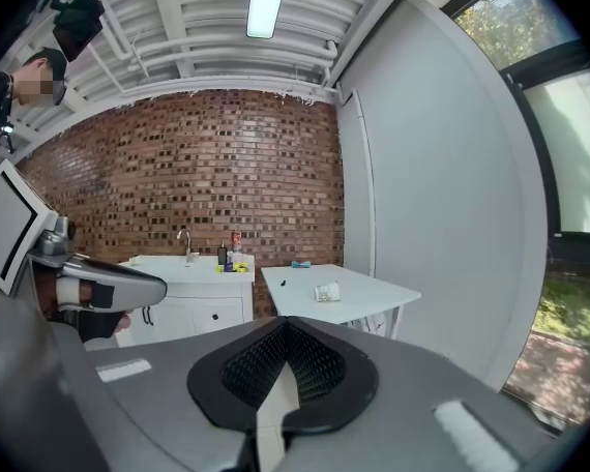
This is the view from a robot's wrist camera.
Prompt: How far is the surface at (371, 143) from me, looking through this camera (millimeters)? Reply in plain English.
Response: The surface at (371, 143) sits 1048 mm from the camera.

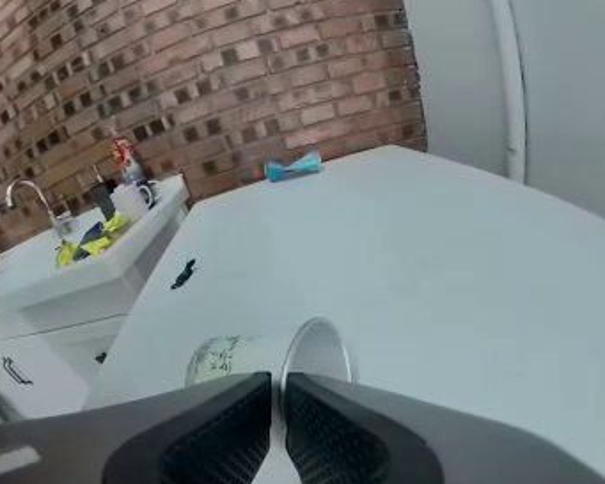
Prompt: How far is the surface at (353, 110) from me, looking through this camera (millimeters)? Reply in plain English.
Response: The surface at (353, 110) sits 804 mm from the camera.

